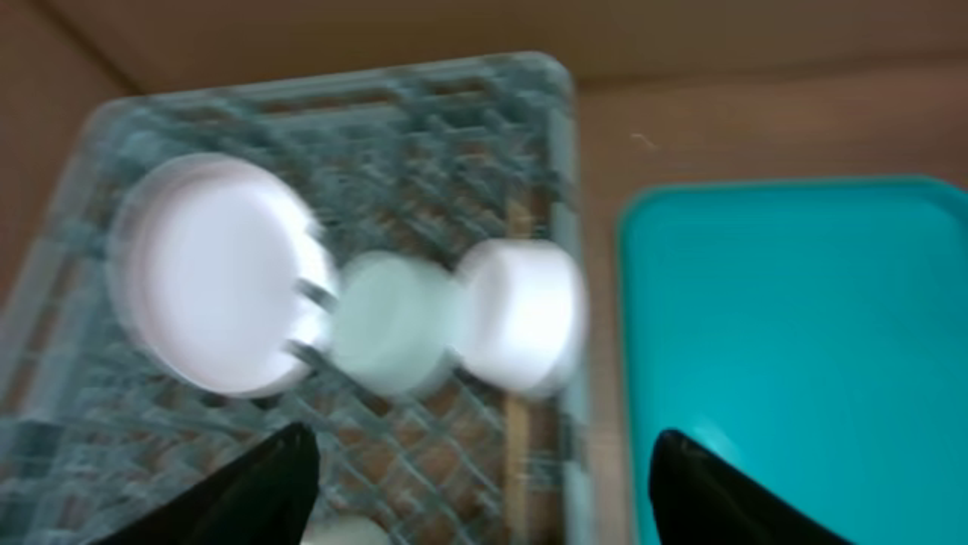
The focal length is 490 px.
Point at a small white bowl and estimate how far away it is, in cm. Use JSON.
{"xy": [214, 247], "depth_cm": 38.7}
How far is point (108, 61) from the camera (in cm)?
59.0
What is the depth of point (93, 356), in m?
0.475
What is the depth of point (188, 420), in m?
0.444
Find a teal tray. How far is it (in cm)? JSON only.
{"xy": [794, 277], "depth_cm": 43.2}
